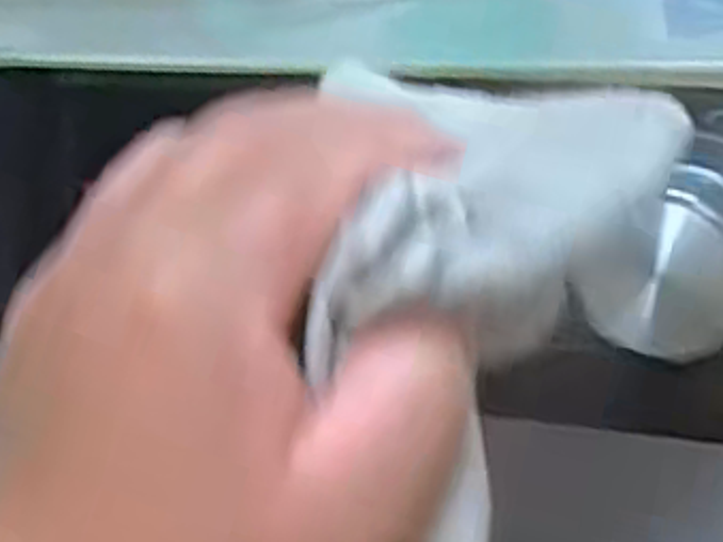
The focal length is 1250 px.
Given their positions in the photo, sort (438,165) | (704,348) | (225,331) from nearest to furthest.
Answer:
(225,331), (438,165), (704,348)

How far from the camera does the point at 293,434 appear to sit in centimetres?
22.4

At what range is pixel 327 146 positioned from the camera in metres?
0.242

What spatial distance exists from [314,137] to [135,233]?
3.9 cm

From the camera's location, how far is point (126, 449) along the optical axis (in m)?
0.222

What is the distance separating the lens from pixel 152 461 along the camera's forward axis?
22.1 centimetres

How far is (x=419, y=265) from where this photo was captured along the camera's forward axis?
229 mm

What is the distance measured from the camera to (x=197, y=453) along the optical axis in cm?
22.0

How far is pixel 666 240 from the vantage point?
0.314 meters

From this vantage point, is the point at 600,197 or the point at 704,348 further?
the point at 704,348

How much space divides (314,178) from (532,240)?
42 mm

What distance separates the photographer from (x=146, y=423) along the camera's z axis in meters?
0.221

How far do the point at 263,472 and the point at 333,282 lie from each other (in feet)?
0.121

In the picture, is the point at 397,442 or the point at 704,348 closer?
the point at 397,442

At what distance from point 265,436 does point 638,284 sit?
12.7 centimetres

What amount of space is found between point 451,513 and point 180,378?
0.060 meters

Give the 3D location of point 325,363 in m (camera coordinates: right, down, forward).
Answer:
(-0.007, 0.017, 0.236)

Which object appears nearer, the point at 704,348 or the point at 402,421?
the point at 402,421

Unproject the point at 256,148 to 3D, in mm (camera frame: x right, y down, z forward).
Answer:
(-21, -24, 244)

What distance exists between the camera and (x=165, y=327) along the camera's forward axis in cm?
22.1

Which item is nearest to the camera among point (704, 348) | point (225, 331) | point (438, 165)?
point (225, 331)

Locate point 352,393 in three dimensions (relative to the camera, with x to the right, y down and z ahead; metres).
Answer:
(-0.002, 0.022, 0.229)

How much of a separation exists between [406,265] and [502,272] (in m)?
0.019
